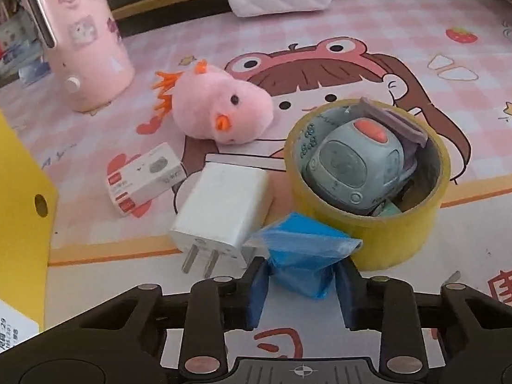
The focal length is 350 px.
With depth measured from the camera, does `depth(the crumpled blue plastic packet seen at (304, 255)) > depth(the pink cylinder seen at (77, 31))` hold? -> No
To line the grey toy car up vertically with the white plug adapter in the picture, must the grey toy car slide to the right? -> No
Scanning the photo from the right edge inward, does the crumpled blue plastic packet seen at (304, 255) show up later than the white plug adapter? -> No
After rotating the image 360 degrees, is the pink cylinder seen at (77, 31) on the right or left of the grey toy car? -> Left
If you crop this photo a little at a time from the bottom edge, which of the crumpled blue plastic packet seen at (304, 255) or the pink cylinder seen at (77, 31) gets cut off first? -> The crumpled blue plastic packet
